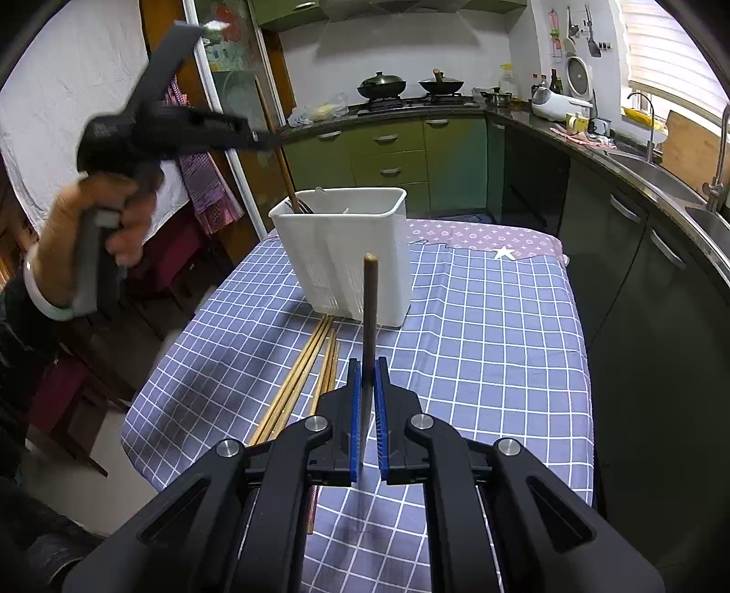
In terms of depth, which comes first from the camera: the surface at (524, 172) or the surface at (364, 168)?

the surface at (524, 172)

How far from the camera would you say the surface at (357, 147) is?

152.6 centimetres

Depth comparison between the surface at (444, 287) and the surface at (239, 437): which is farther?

the surface at (444, 287)

